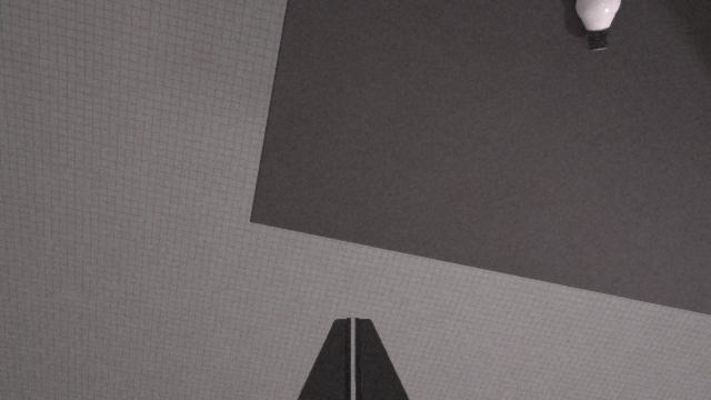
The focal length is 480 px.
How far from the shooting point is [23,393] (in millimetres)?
1394

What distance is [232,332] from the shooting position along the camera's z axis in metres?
1.316

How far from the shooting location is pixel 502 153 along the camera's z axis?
46.1 centimetres

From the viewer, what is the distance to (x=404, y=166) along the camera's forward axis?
1.524ft

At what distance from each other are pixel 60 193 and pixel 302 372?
783 millimetres

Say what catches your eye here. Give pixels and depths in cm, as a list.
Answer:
- bulb (597, 20): 38.7 cm

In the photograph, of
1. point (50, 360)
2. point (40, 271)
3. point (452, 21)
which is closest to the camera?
point (452, 21)

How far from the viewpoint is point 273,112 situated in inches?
17.35

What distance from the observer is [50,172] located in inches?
43.91

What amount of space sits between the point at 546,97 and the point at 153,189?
3.132ft

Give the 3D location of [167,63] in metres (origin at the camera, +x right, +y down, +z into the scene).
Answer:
(-0.397, -0.287, 1.019)

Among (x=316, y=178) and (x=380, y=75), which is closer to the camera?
(x=380, y=75)

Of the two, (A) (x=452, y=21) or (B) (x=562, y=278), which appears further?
(B) (x=562, y=278)

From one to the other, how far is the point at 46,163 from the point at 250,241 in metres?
0.494

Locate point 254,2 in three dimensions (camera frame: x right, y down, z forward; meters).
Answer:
(-0.202, -0.397, 0.973)

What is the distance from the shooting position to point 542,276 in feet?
1.706

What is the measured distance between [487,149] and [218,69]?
739 millimetres

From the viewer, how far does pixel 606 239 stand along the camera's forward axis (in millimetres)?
502
